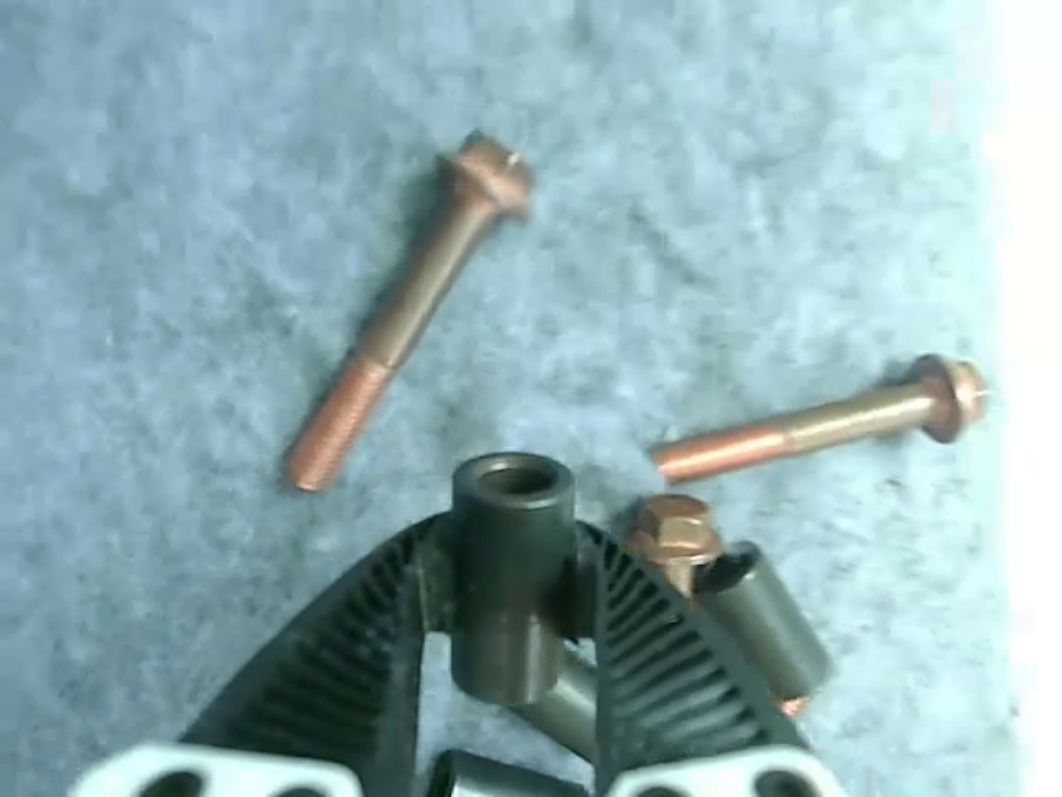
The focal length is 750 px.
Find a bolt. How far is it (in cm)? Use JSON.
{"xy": [488, 173], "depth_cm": 13.5}
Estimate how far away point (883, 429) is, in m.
0.168
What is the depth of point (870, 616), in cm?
18.7
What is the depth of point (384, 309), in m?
0.144
